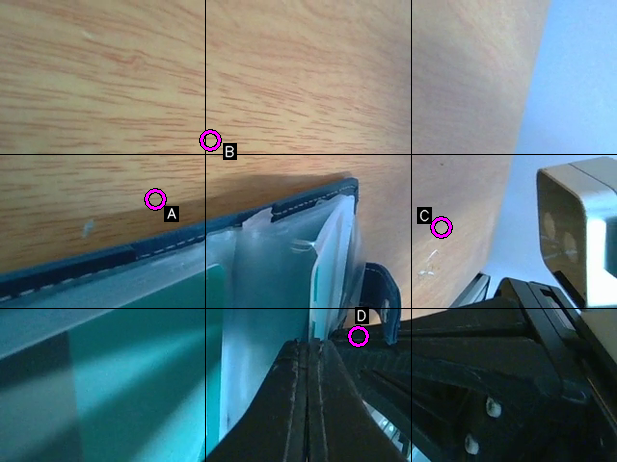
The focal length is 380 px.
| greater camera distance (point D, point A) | point D |
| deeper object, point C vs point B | point C |
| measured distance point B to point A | 20 millimetres |
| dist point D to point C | 186 millimetres |
